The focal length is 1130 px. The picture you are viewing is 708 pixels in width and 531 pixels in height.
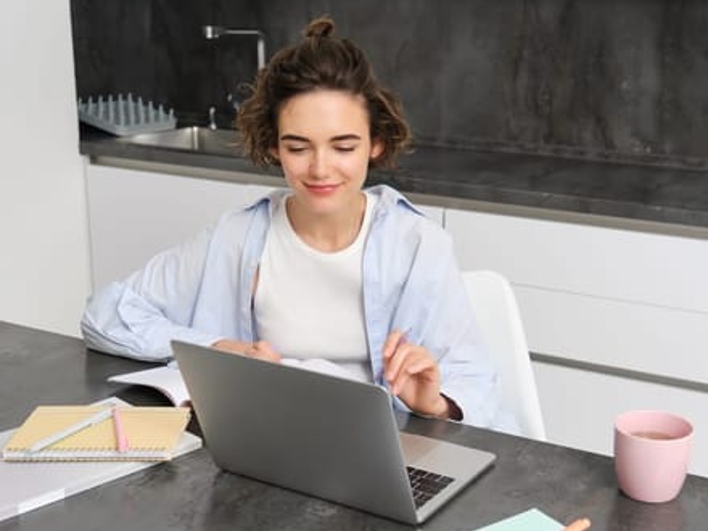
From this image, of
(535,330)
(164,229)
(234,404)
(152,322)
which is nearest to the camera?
(234,404)

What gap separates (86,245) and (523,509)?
2252 mm

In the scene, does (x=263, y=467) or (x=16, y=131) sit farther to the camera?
(x=16, y=131)

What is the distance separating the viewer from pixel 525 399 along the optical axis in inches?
63.5

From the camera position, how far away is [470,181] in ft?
8.47

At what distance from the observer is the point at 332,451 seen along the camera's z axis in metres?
1.05

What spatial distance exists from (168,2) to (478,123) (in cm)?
111

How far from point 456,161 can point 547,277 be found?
0.53 metres

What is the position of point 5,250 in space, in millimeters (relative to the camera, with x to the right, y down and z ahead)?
(-857, -38, 2826)

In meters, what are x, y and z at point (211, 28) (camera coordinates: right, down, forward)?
(-0.42, -0.70, 3.35)

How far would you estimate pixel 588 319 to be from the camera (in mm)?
2433

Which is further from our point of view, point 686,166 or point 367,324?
point 686,166

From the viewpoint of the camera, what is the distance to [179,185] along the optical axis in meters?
2.94

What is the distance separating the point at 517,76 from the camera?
9.91 ft

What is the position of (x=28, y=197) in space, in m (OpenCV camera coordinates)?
(-0.82, -0.17, 2.88)

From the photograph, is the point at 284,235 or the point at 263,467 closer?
the point at 263,467

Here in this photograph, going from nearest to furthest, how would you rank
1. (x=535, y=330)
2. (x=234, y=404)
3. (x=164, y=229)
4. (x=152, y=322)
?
(x=234, y=404), (x=152, y=322), (x=535, y=330), (x=164, y=229)

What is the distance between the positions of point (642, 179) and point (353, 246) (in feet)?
4.06

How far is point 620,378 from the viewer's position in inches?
96.9

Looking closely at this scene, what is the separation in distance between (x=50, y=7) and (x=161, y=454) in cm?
191

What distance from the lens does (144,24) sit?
3598 millimetres

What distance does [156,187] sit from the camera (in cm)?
298

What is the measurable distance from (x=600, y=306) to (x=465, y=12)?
1020 millimetres
